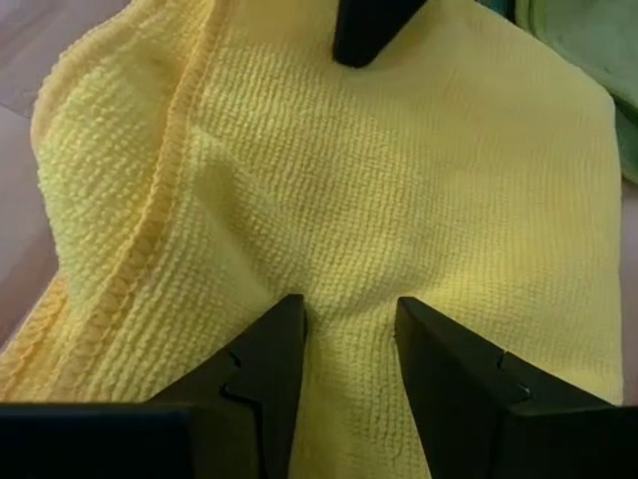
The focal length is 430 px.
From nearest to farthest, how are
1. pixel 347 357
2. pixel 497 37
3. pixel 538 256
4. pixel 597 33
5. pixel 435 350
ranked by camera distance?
pixel 435 350
pixel 347 357
pixel 538 256
pixel 497 37
pixel 597 33

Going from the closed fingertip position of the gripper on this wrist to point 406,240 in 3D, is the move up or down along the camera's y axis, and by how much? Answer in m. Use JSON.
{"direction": "up", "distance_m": 0.020}

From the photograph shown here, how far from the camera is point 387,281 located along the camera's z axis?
0.115m

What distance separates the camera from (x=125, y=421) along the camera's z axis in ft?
0.111

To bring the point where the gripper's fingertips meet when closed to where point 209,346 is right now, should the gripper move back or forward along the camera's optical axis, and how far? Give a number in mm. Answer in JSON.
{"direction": "back", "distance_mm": 18}

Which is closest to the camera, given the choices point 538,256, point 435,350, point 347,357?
point 435,350

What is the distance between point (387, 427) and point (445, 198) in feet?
0.219

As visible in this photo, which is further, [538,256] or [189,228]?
[538,256]

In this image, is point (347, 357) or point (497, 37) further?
point (497, 37)

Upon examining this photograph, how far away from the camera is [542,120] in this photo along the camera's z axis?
142 mm

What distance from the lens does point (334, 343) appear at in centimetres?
10.7

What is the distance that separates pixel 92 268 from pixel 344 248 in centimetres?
6.0

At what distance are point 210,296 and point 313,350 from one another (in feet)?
0.096

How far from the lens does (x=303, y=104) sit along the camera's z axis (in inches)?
4.83

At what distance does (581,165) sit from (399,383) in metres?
0.094

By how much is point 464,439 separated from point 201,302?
0.057m

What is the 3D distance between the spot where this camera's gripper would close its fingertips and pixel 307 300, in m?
0.013

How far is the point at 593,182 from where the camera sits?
0.138m

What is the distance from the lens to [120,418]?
0.034 meters

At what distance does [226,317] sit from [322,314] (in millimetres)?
25

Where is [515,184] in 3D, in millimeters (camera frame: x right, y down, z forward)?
(62, -17, 136)

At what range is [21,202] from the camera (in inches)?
3.89

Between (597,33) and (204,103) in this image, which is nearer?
(204,103)

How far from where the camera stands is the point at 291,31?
0.408 feet

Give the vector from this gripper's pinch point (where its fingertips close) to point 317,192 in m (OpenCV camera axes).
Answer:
(-0.010, -0.033, 0.009)

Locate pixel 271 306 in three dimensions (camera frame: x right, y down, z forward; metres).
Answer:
(-0.011, 0.015, 0.097)

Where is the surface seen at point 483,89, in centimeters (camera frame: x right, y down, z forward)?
(5.5, -5.0, 14.3)
